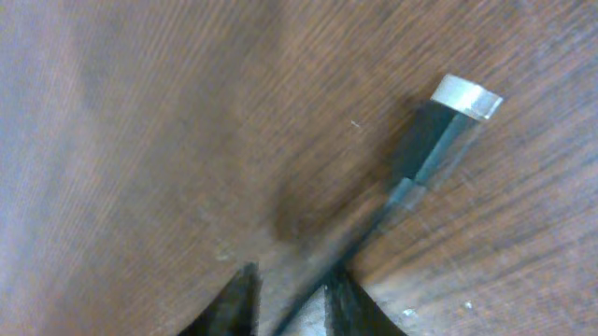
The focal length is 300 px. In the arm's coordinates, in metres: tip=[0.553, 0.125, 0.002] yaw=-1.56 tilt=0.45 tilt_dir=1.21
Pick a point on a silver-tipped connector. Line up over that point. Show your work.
Silver-tipped connector: pixel (439, 131)
Going straight down, the gripper lands at: (309, 259)
Gap right in the image ~ 0.036 m
Gap up in the image ~ 0.048 m
Image right, in the arm's axes = (cos(yaw), sin(yaw)) = (cos(-1.56), sin(-1.56)) = (0.011, -1.000)
Image up, in the arm's axes = (-sin(yaw), cos(yaw)) = (1.000, 0.011)
Move = gap right * image right + gap up * image up = 0.036 * (0.011, -1.000) + 0.048 * (1.000, 0.011) = (0.048, -0.035) m
Goal = tip + move = (0.553, 0.125) + (0.048, -0.035) = (0.601, 0.090) m
Length of the move = sqrt(0.048**2 + (-0.035)**2) = 0.059 m
Lined up already (within 0.02 m)? 0.059 >= 0.02, so no
